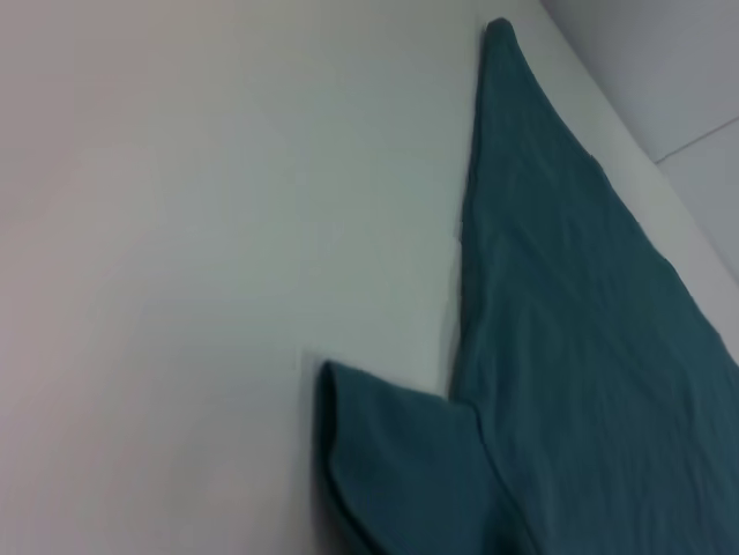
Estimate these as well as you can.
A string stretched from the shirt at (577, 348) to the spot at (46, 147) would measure 32.5 cm.
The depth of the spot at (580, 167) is 60.6 cm.
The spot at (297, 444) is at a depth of 21.0 cm.
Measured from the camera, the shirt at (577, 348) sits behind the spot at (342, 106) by 9.3 cm.
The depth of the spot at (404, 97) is 39.2 cm.
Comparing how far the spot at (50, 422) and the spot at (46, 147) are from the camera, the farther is the spot at (46, 147).
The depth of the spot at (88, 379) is 16.6 cm.
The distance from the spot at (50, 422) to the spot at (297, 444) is 7.6 cm.
